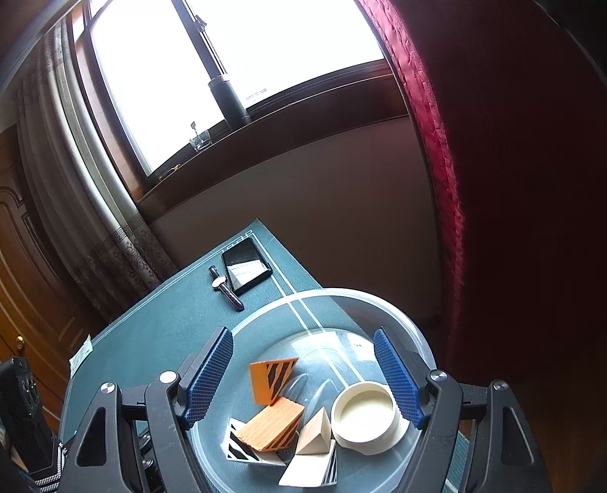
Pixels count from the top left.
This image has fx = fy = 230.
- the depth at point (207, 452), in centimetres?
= 14.6
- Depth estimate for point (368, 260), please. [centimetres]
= 72.9
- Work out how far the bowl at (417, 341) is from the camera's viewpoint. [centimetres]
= 16.4
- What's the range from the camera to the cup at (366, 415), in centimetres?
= 15.1
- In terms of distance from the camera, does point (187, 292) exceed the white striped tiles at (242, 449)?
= yes
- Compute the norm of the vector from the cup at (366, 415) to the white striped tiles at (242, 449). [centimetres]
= 10.3
